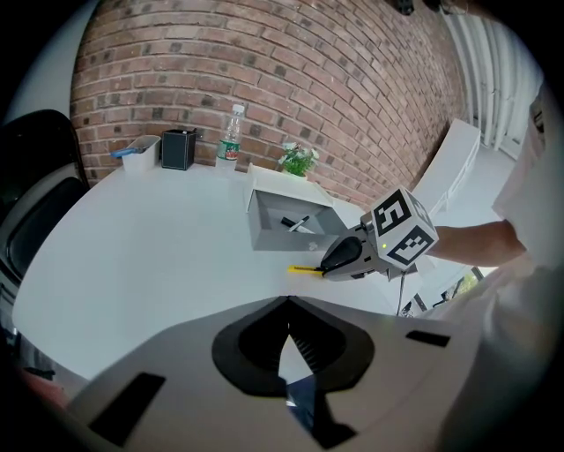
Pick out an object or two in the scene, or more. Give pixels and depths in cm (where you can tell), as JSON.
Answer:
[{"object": "white tray", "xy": [138, 155]}, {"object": "small plant", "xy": [300, 161], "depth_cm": 44.0}, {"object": "water bottle", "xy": [231, 132]}, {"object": "black pen holder", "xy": [178, 147], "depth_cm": 30.5}]

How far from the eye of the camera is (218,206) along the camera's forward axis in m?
0.30

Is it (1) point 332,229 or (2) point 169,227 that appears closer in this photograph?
(2) point 169,227

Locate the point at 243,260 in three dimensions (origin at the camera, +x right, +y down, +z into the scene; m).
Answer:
(-0.069, 0.055, 0.217)

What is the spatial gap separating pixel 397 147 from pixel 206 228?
1084 millimetres

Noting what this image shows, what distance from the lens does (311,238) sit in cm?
25.9

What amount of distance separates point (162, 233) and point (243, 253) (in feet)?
0.50

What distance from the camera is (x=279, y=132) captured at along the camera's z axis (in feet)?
1.49

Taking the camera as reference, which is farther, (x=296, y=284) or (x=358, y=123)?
(x=358, y=123)

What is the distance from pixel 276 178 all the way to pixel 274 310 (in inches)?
13.11

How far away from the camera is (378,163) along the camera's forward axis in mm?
681

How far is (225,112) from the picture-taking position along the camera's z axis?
348mm

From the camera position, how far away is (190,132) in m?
0.33

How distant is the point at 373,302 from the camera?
24.9 cm

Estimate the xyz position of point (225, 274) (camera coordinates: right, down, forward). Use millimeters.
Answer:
(-90, 70, 187)

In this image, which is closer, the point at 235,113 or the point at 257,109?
the point at 235,113

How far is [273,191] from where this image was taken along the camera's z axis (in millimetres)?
297

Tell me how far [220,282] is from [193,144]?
463 mm
